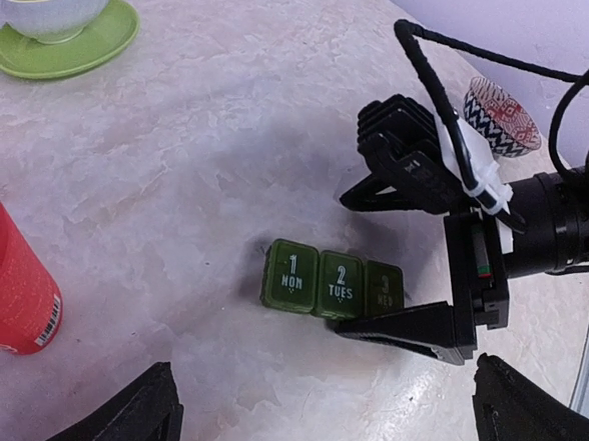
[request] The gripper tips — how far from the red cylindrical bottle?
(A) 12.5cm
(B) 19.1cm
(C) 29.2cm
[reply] A
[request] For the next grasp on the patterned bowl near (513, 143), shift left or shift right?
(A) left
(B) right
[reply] B
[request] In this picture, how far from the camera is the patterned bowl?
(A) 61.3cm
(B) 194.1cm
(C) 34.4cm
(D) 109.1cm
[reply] C
